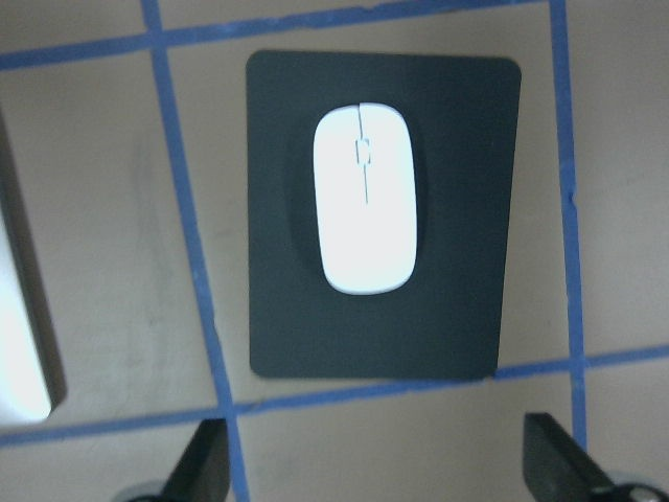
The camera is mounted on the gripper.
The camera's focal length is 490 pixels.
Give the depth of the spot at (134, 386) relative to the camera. around 341 mm
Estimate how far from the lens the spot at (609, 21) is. around 308 mm
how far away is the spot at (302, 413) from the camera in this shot around 350 mm
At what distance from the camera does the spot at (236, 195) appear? around 319 mm
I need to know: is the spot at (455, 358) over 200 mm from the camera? yep
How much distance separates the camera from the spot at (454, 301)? around 337 mm
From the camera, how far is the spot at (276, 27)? around 302 mm
